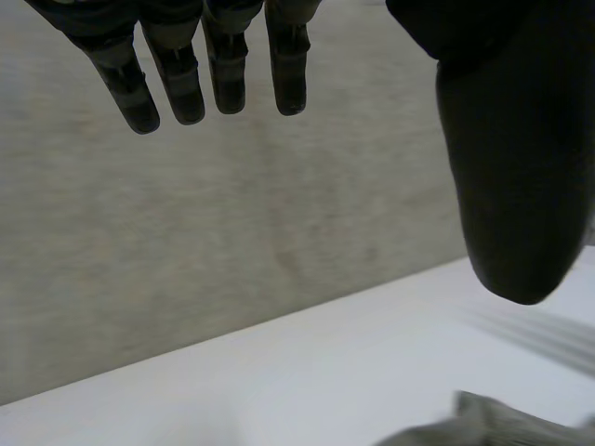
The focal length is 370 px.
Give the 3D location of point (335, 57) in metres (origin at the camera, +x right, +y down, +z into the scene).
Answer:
(0.071, -0.325, 0.698)

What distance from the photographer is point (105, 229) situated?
1.933ft

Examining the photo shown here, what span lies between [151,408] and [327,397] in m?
0.233

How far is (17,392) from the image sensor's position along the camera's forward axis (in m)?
0.567

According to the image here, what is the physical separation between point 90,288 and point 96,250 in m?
0.063

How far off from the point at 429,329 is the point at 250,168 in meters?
0.412

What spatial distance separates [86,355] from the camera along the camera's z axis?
596mm

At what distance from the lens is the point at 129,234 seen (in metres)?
0.602

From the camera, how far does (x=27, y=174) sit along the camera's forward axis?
1.790 ft

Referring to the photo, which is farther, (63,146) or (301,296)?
(301,296)

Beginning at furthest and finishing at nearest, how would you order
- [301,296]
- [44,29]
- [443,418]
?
[301,296], [44,29], [443,418]

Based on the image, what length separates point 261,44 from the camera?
0.647 metres

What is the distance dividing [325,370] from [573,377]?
1.054 ft

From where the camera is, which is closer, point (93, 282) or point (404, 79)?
point (93, 282)

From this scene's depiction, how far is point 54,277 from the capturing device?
57.1 centimetres

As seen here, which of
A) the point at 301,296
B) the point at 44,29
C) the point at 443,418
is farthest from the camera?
the point at 301,296

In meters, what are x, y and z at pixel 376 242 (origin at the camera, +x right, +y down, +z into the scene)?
(0.163, 0.033, 0.766)

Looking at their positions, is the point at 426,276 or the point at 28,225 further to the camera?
the point at 426,276

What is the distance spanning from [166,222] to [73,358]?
265 mm

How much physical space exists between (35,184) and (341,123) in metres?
0.530

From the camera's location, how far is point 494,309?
63.1cm

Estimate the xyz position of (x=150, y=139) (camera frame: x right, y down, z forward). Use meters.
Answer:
(-0.244, -0.142, 0.599)

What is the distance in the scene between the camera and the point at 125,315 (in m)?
0.610
